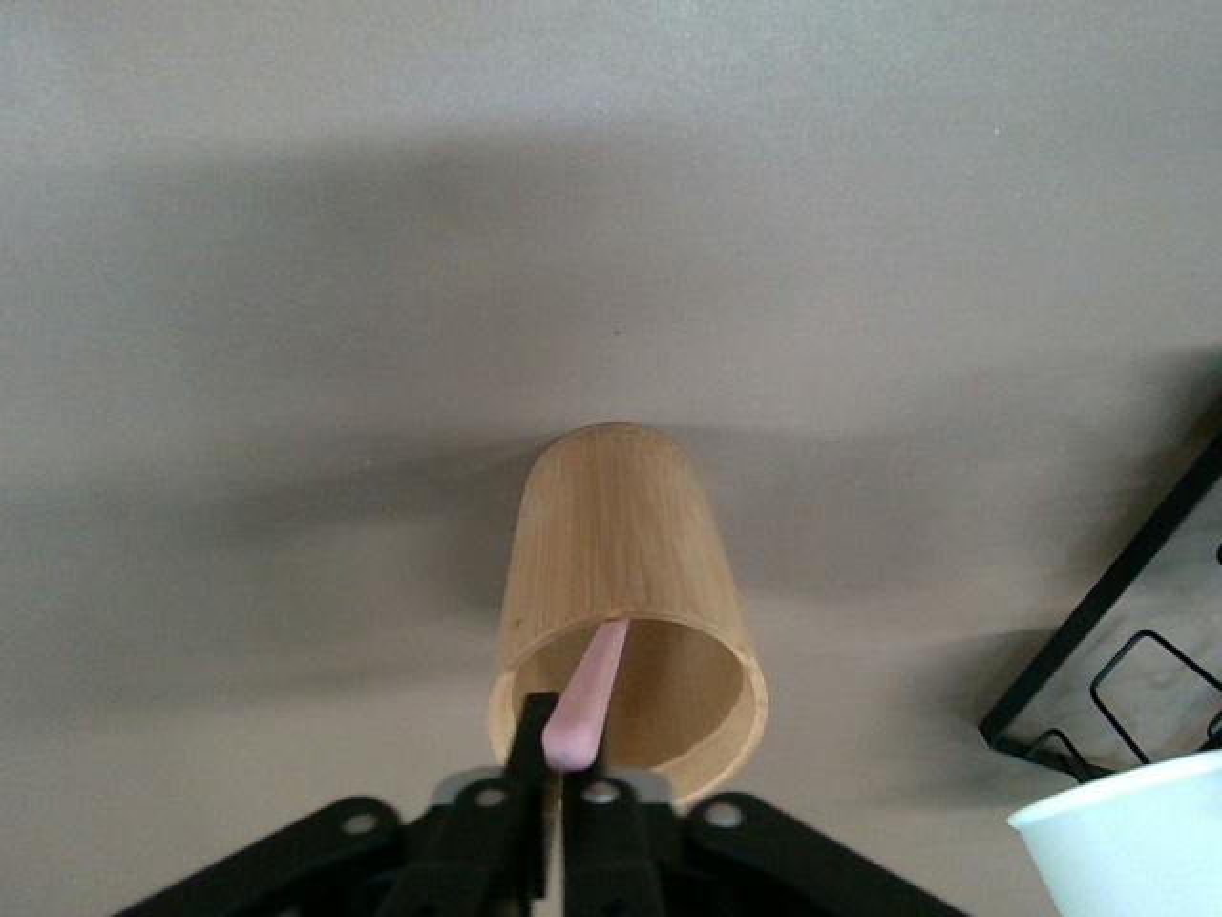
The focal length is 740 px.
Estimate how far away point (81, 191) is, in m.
0.265
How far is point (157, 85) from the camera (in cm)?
25.0
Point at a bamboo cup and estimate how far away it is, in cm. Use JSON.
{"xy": [617, 539], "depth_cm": 23.1}
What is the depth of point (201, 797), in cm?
40.8
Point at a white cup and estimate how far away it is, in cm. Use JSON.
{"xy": [1127, 845], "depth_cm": 26.9}
